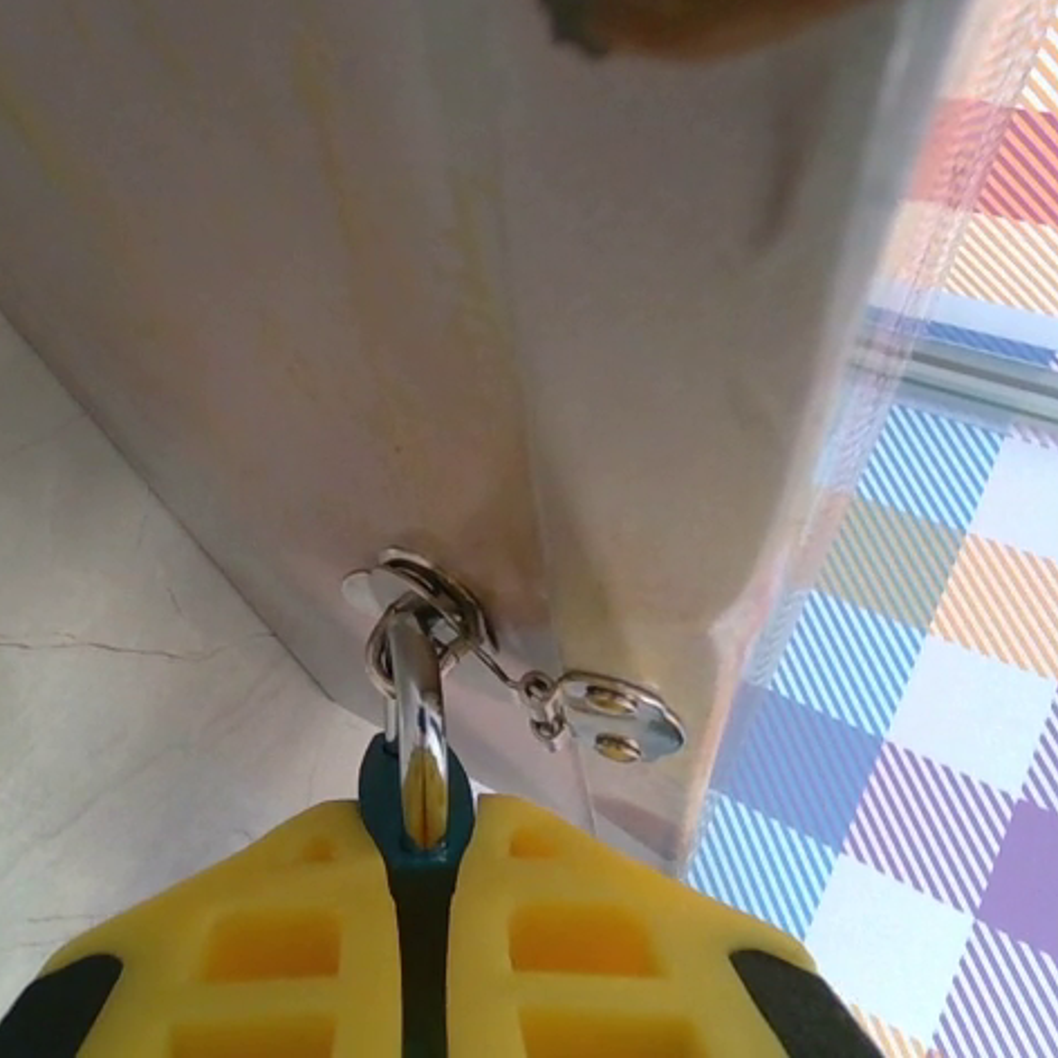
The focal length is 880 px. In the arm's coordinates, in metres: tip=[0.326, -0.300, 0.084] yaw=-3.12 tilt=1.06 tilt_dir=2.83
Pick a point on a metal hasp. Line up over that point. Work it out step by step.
Metal hasp: pixel (624, 720)
Where the gripper would land: (12, 629)
Gap right in the image ≈ 0.022 m
Gap up in the image ≈ 0.008 m, ignoring height (the point only appears below the landing spot because of the viewpoint)
Image right, in the arm's axes = (cos(yaw), sin(yaw)) = (cos(-3.12), sin(-3.12)) = (-1.000, -0.022)
Image up, in the arm's axes = (-sin(yaw), cos(yaw)) = (0.022, -1.000)
Move = gap right · image right + gap up · image up = 0.022 · (-1.000, -0.022) + 0.008 · (0.022, -1.000) = (-0.022, -0.008) m
Goal = tip + move = (0.326, -0.300) + (-0.022, -0.008) = (0.304, -0.308) m
Distance to move = √((-0.022)² + (-0.008)²) = 0.023 m
Lined up already (within 0.02 m)? 0.023 ≥ 0.02, so no
